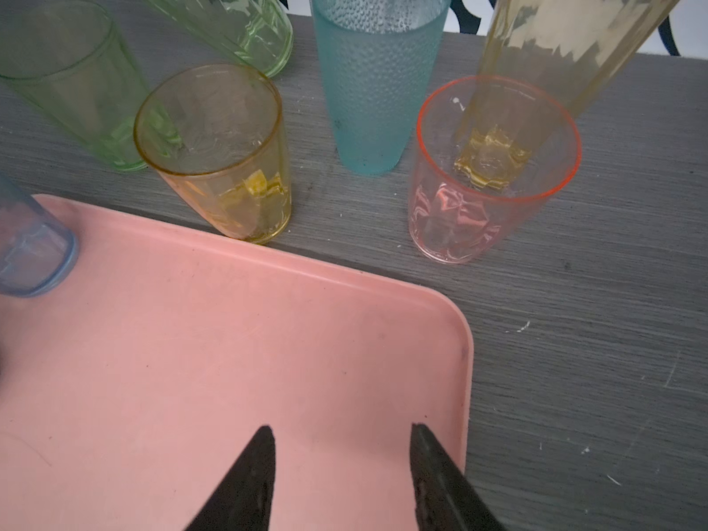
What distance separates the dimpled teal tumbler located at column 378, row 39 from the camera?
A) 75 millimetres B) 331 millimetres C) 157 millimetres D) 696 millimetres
C

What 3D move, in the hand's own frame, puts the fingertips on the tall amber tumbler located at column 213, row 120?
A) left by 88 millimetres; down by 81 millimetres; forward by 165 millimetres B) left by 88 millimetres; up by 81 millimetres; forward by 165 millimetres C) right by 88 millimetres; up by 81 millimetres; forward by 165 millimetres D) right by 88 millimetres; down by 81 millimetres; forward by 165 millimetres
B

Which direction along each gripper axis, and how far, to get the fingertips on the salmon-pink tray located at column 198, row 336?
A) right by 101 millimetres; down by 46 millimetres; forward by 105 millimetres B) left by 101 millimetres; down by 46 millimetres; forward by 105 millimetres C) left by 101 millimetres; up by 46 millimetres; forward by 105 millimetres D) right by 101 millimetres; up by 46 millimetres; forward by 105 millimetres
B

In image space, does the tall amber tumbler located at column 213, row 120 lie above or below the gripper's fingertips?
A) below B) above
B

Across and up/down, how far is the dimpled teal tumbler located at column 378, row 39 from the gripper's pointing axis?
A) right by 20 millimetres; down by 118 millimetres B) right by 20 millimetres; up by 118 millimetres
B

